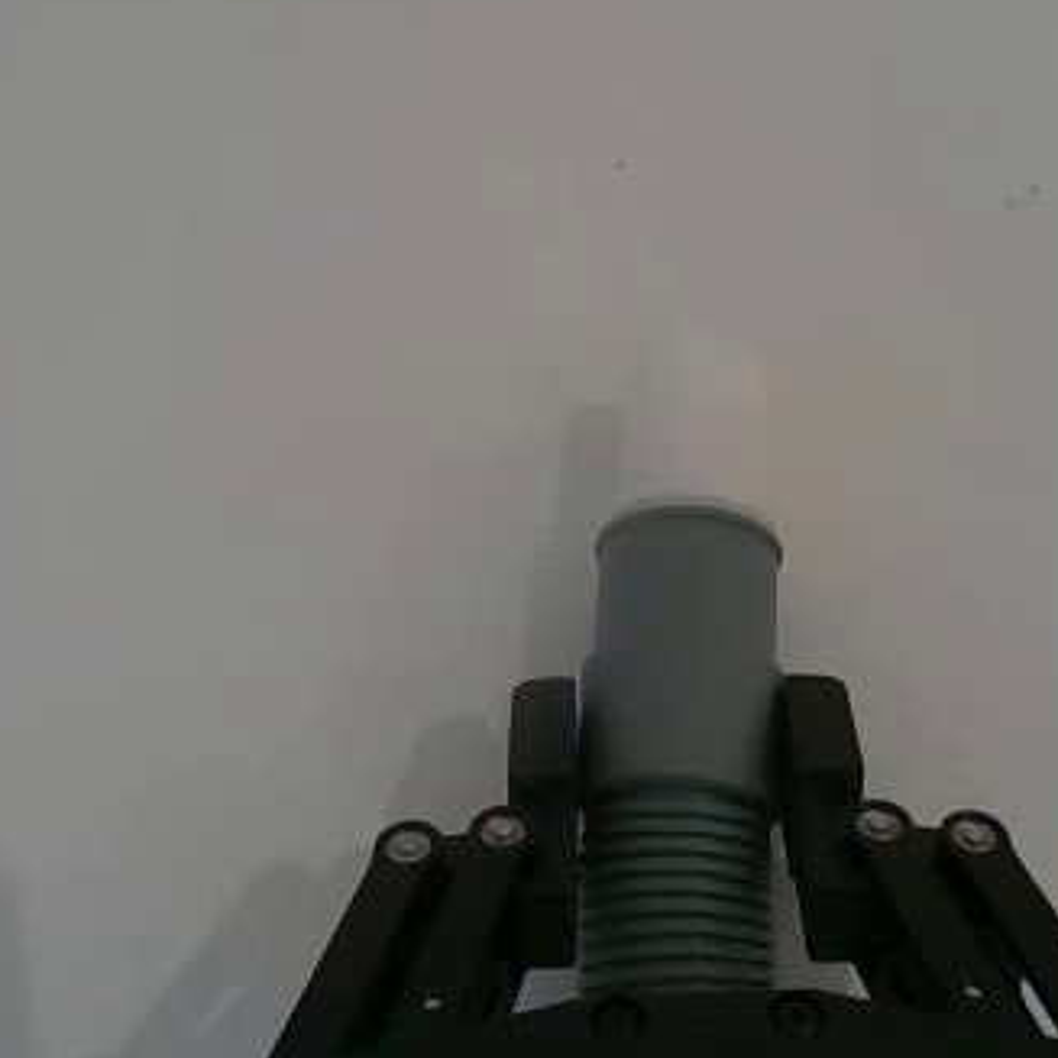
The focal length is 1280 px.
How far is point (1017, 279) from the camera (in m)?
0.228
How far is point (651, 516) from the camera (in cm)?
17.8
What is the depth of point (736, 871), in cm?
15.5
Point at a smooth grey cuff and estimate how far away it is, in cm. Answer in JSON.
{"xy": [684, 606], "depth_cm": 16.8}
